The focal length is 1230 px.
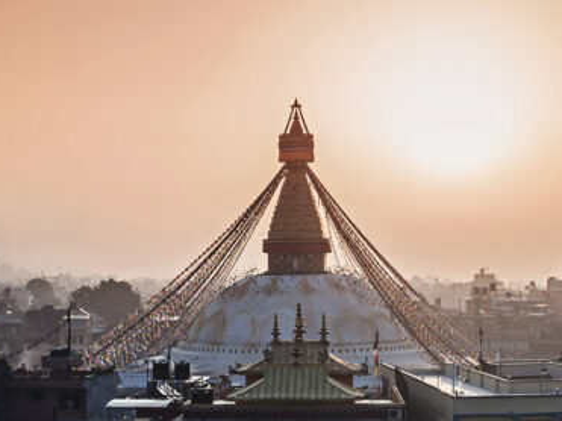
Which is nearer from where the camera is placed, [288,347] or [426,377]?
[288,347]

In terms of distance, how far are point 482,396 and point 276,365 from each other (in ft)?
33.5

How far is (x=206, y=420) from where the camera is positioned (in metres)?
55.1

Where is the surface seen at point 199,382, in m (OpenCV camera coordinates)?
(-4.33, 9.10, 64.85)

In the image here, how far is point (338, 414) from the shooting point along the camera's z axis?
180 ft

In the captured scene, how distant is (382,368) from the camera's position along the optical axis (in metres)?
75.4

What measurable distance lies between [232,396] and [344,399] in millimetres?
5152

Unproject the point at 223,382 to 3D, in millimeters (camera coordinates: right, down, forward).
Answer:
(-3179, 9502, 67717)

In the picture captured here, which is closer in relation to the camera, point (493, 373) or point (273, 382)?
point (273, 382)

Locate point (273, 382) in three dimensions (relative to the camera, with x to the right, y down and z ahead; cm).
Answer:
(-35, 791, 5638)

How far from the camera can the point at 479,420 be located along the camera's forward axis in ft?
191

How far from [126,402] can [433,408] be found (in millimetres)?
15596

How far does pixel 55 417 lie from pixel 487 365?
27.4 m

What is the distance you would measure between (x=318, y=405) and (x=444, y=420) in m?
7.76

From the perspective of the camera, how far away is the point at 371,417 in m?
54.8

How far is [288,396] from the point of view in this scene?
55.4m

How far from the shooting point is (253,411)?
54856 mm

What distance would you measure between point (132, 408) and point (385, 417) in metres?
14.7

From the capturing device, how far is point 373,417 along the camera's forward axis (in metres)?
54.8

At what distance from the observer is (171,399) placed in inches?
2522

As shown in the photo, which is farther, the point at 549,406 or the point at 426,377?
the point at 426,377
